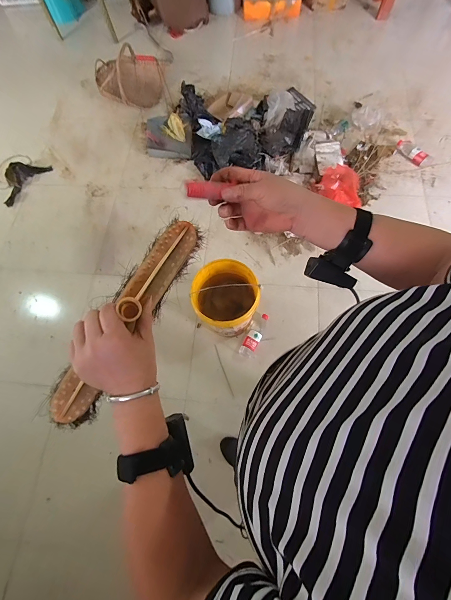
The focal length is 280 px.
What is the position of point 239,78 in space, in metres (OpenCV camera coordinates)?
(0.085, -1.346, 1.721)

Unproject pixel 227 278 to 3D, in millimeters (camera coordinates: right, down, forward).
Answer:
(9, -87, 1160)

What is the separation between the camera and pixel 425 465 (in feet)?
0.521

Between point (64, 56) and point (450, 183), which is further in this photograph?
point (64, 56)

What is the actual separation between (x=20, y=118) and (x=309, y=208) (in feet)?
7.285

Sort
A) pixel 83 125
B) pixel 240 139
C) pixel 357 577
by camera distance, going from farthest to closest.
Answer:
pixel 83 125 → pixel 240 139 → pixel 357 577

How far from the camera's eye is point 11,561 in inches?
41.08

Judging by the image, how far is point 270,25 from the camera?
185.7 centimetres

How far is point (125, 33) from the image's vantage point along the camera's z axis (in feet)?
6.181

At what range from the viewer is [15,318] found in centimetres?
136.3

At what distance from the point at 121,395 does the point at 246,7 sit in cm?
250.5

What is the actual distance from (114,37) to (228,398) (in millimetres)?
2251

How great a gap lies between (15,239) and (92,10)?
168.7cm

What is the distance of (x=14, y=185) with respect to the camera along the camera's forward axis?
157.4 cm

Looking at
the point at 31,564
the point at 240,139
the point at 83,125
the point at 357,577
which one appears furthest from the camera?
the point at 83,125

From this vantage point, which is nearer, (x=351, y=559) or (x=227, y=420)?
(x=351, y=559)

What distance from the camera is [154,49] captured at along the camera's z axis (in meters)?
1.797

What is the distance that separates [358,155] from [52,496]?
216.7cm

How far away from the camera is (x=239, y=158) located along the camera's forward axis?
150.4cm

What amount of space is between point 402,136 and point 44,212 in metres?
2.041

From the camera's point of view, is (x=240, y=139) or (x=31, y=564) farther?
(x=240, y=139)

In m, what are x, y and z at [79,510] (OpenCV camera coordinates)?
(-0.600, 0.868, 1.168)

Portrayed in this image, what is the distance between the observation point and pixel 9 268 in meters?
1.454
